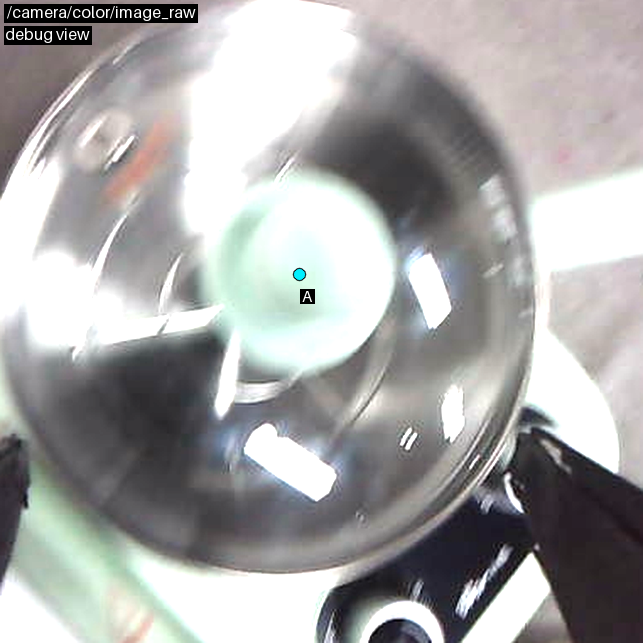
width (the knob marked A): 4.6 centimetres
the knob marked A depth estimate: 17.4 centimetres
